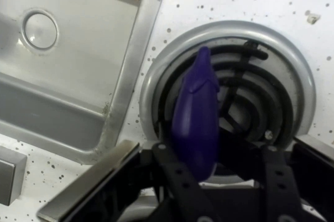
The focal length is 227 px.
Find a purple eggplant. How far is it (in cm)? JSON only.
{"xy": [195, 105], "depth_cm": 13.4}
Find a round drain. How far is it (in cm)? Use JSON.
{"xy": [40, 30], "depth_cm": 24.5}
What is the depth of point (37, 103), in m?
0.25
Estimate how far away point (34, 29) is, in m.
0.25
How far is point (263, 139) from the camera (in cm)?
17.2
